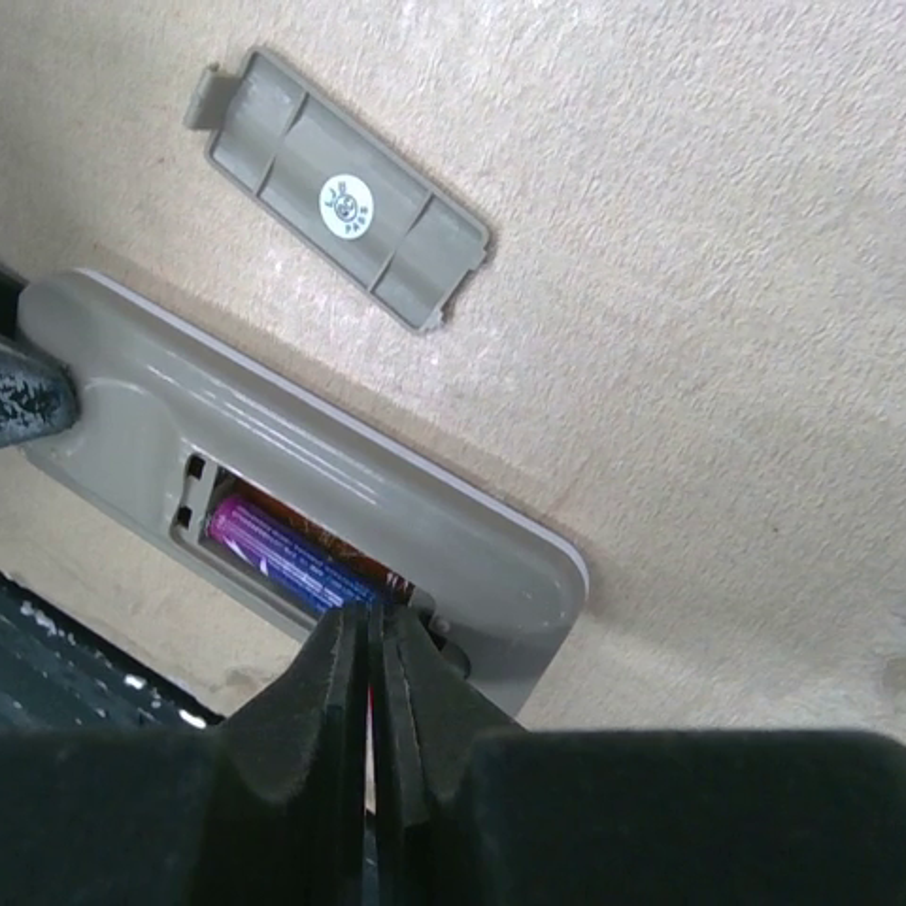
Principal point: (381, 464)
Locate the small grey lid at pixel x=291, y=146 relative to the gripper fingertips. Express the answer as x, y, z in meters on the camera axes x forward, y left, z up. (0.001, 0.014, 0.084)
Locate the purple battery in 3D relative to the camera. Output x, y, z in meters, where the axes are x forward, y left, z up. (0.162, 0.026, -0.014)
